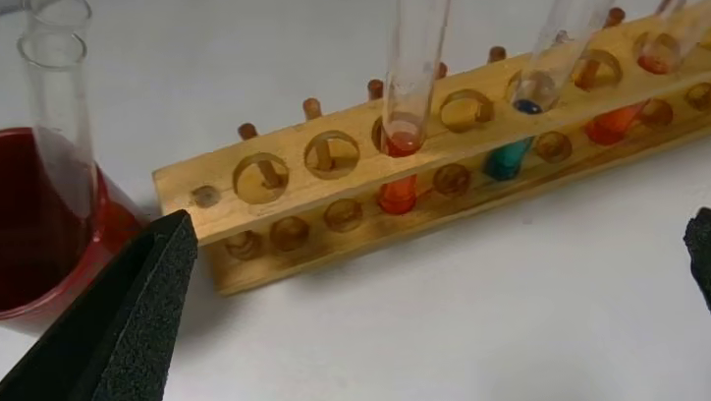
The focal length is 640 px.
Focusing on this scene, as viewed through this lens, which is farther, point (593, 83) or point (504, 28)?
point (504, 28)

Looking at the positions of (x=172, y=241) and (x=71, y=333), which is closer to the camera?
(x=71, y=333)

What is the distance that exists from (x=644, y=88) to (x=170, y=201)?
0.679ft

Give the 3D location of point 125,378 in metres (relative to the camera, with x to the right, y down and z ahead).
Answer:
(-0.032, 0.025, 0.088)

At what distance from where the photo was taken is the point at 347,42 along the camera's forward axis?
399 millimetres

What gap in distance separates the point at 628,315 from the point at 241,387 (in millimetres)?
202

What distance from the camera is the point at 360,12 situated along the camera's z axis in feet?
1.337

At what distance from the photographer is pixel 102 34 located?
0.416 metres

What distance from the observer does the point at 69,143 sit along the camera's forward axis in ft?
0.761

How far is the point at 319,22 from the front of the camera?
1.333ft

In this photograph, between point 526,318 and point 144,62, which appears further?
point 144,62

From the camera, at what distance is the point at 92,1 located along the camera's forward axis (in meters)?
0.428

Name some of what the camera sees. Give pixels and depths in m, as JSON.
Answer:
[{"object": "teal tube", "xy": [560, 49], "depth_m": 0.242}]

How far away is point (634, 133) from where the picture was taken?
0.341 metres

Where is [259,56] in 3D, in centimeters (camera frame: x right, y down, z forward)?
(-5.8, -8.7, 40.0)

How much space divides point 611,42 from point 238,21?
233 millimetres

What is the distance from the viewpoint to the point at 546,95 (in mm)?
264

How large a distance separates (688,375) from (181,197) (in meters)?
0.256
